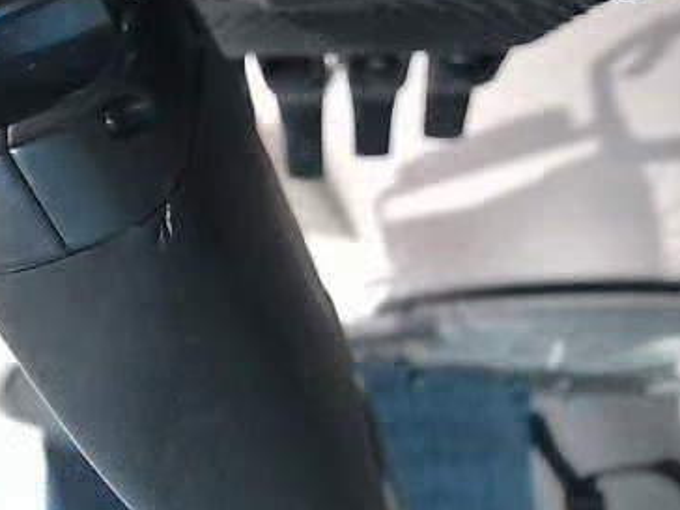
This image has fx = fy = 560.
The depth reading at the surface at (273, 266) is 8.0 cm.
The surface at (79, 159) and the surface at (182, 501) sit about 5.6 cm from each other.
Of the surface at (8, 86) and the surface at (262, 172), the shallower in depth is the surface at (8, 86).
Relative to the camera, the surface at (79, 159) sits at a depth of 5.9 cm.
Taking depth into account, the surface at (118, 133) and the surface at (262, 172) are 2.4 cm apart.
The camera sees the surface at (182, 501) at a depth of 8.7 cm.
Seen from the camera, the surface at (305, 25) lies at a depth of 7.7 cm.
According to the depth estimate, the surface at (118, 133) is 5.9 cm from the camera.
